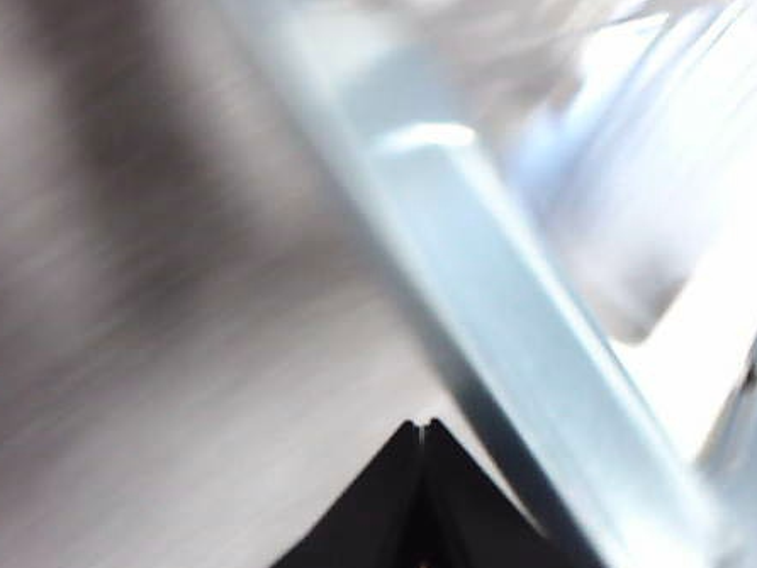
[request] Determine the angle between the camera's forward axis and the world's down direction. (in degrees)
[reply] 51 degrees.
